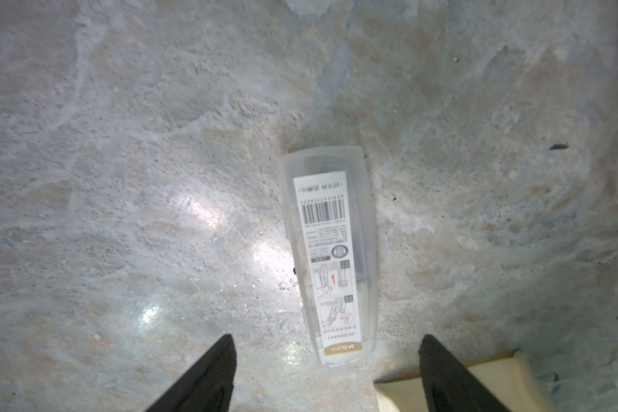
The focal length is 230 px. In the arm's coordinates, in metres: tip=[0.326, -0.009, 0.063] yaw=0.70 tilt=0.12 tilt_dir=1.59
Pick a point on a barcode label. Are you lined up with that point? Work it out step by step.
Barcode label: at (323, 212)
Spot straight below the gripper: (321, 280)
Offset right in the picture: about 0.001 m
Offset up in the picture: about 0.038 m
Picture right, in the arm's axes = (cos(yaw), sin(yaw)) = (cos(0.70), sin(0.70)) = (0.765, 0.644)
Picture up, in the arm's axes = (-sin(yaw), cos(yaw)) = (-0.644, 0.765)
Move = offset right * picture right + offset up * picture up = 0.001 * (0.765, 0.644) + 0.038 * (-0.644, 0.765) = (-0.024, 0.030) m
New position = tip + move = (0.326, -0.009) + (-0.024, 0.030) = (0.302, 0.021) m
Distance to move = sqrt((-0.024)^2 + 0.030^2) = 0.038 m
Lined up (within 0.02 m)? 0.038 >= 0.02, so no
